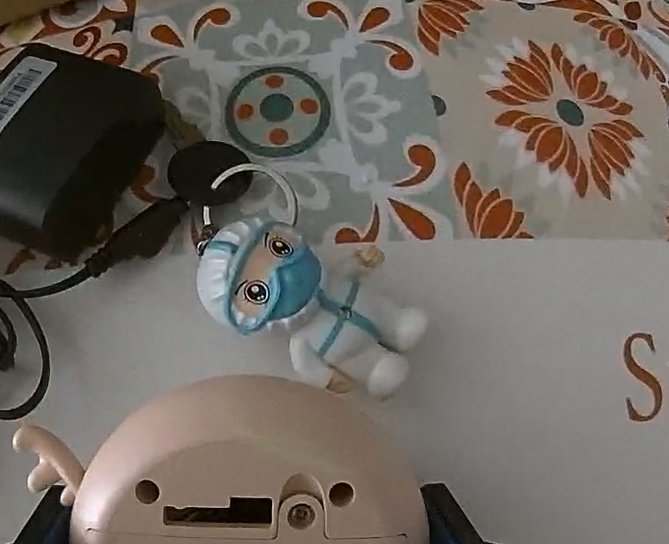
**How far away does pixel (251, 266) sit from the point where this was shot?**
0.11 metres.

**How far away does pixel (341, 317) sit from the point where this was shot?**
0.11 metres.

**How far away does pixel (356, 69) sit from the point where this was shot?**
0.16 metres.

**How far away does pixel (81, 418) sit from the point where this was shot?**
0.12 metres.

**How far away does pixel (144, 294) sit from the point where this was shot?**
0.13 metres.

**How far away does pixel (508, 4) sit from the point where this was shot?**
0.17 metres.

